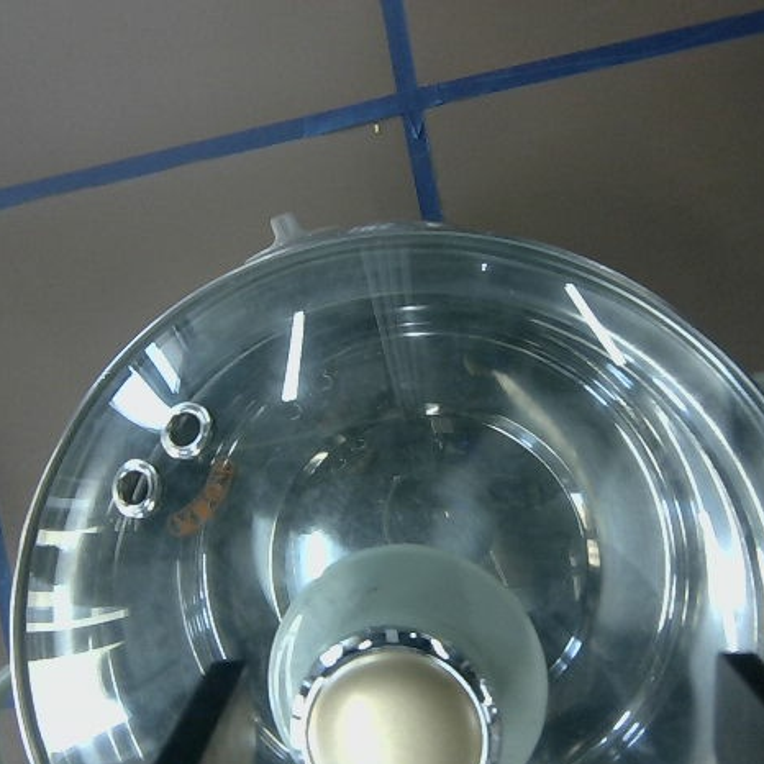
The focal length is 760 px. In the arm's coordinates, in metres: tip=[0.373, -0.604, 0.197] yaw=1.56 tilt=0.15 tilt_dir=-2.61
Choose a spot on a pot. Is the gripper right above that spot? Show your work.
Pot: at (425, 471)
Where the gripper would land: (477, 671)
Offset right in the image ≈ -0.021 m
Offset up in the image ≈ 0.034 m
Image right, in the arm's axes = (cos(yaw), sin(yaw)) = (cos(1.56), sin(1.56)) = (0.011, 1.000)
Image up, in the arm's axes = (-sin(yaw), cos(yaw)) = (-1.000, 0.011)
Move = offset right × image right + offset up × image up = -0.021 × (0.011, 1.000) + 0.034 × (-1.000, 0.011) = (-0.034, -0.021) m
Goal = tip + move = (0.373, -0.604) + (-0.034, -0.021) = (0.339, -0.625) m
Length of the move = √((-0.034)² + (-0.021)²) = 0.040 m
Lined up (within 0.02 m)? 0.040 ≥ 0.02, so no
